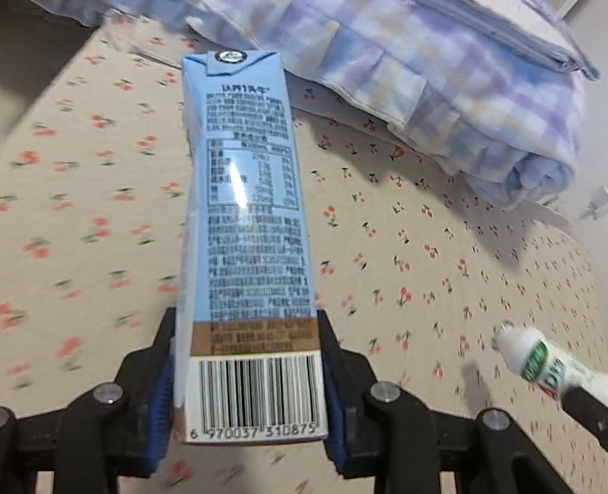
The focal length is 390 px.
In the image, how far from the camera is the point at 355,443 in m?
0.07

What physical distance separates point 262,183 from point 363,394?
0.179 ft

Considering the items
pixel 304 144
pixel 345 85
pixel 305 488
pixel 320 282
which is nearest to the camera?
pixel 305 488

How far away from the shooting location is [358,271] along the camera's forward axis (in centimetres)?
29.7

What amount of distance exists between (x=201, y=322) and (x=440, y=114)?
0.32 meters

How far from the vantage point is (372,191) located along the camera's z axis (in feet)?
1.13

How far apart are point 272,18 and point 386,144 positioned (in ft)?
0.56

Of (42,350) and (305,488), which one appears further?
(305,488)

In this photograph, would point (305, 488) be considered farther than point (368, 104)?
No

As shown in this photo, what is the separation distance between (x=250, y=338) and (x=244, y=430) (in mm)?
20

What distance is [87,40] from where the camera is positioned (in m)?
0.66

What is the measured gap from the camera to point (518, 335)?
0.25 m

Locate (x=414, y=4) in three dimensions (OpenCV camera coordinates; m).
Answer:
(0.107, -0.212, 0.286)

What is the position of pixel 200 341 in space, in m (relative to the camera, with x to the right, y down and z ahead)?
(-0.022, 0.020, 0.078)

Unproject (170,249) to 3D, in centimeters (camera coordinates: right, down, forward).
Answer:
(-8.4, 0.2, 23.2)

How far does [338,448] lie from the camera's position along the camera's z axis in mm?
69

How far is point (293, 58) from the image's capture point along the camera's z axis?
0.30 metres

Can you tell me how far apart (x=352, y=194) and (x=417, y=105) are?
0.10m

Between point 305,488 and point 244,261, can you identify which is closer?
point 244,261

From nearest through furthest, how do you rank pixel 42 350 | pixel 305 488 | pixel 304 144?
pixel 42 350, pixel 305 488, pixel 304 144

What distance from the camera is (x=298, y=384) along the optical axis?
0.08 metres

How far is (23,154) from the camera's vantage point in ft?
0.67

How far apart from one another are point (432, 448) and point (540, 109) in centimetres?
35.7
